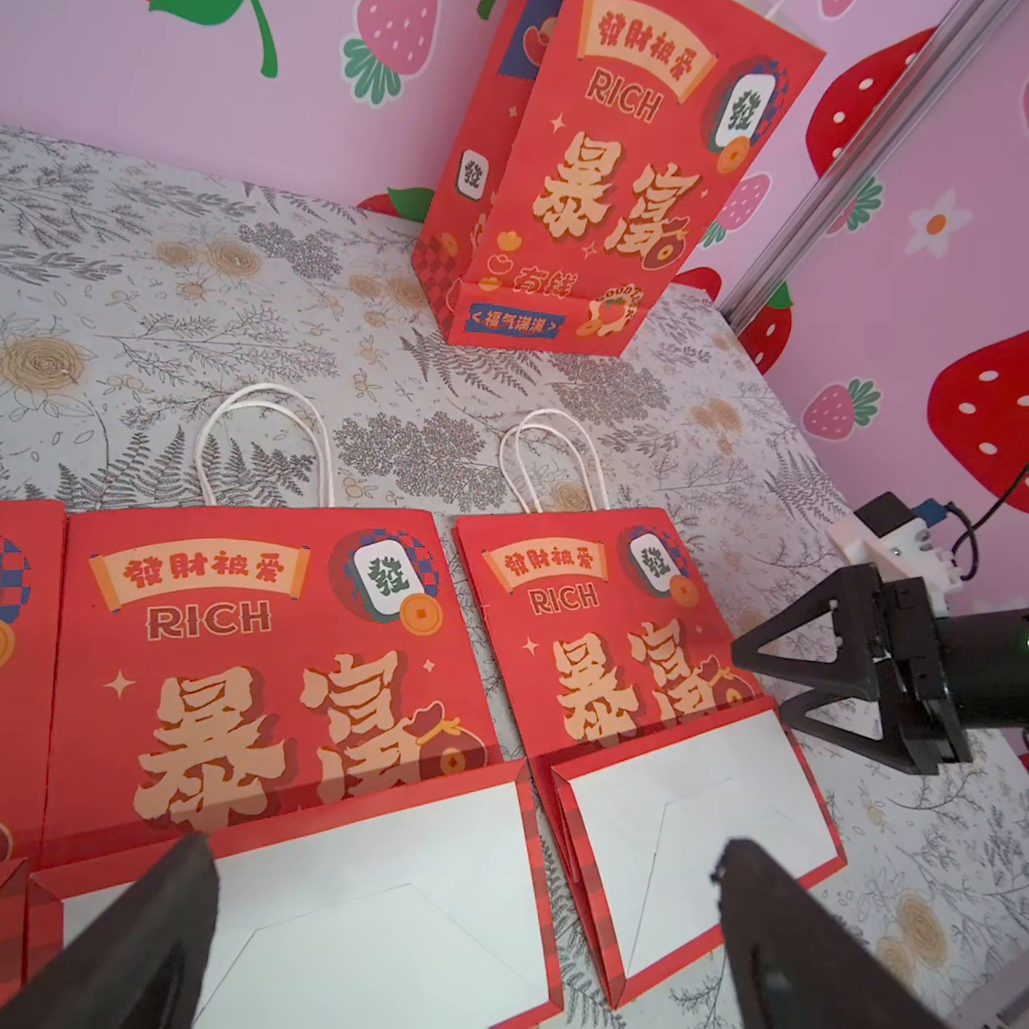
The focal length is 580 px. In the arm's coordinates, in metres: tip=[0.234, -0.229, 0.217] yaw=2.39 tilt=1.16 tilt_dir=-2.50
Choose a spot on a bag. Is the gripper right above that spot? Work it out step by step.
Bag: pixel (271, 680)
Where the gripper would land: (309, 948)
Error right in the image ≈ -0.037 m
Error up in the image ≈ 0.107 m
Image right, in the arm's axes = (cos(yaw), sin(yaw)) = (cos(2.39), sin(2.39)) = (-0.731, 0.683)
Image up, in the arm's axes = (-sin(yaw), cos(yaw)) = (-0.683, -0.731)
Move = error right × image right + error up × image up = -0.037 × (-0.731, 0.683) + 0.107 × (-0.683, -0.731) = (-0.046, -0.103) m
New position = tip + move = (0.234, -0.229) + (-0.046, -0.103) = (0.188, -0.332) m
Length of the move = √((-0.046)² + (-0.103)²) = 0.113 m
Lined up (within 0.02 m)? 0.113 ≥ 0.02, so no
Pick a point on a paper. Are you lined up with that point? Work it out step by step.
Paper: pixel (721, 785)
Where the gripper would land: (309, 948)
Error right in the image ≈ 0.241 m
Error up in the image ≈ 0.086 m
Image right, in the arm's axes = (cos(yaw), sin(yaw)) = (cos(2.39), sin(2.39)) = (-0.731, 0.683)
Image up, in the arm's axes = (-sin(yaw), cos(yaw)) = (-0.683, -0.731)
Move = error right × image right + error up × image up = 0.241 × (-0.731, 0.683) + 0.086 × (-0.683, -0.731) = (-0.235, 0.102) m
New position = tip + move = (0.234, -0.229) + (-0.235, 0.102) = (-0.001, -0.127) m
Length of the move = √((-0.235)² + 0.102²) = 0.256 m
Lined up (within 0.02 m)? 0.256 ≥ 0.02, so no
